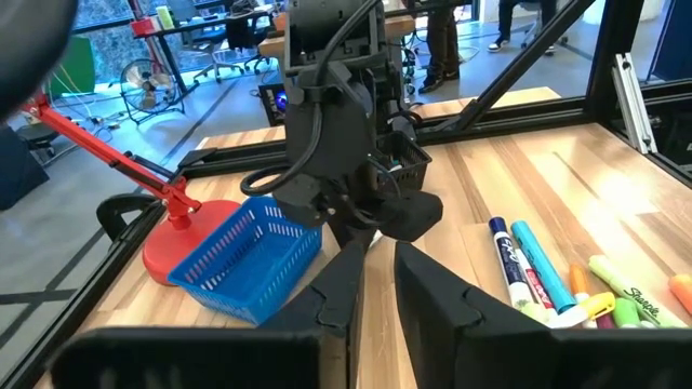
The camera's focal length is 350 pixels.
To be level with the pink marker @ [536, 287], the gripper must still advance 18 centimetres.
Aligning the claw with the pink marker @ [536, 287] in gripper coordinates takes 16 centimetres right and 13 centimetres down.
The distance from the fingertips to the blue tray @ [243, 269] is 35 centimetres.
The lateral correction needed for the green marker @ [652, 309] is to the right.
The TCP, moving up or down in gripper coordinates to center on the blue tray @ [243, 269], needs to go 17 centimetres down.
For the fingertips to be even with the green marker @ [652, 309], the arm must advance 14 centimetres.
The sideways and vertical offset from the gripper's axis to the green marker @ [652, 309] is 24 centimetres right and 13 centimetres down.
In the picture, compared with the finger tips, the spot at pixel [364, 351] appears lower.
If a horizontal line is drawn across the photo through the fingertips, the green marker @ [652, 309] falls below it.
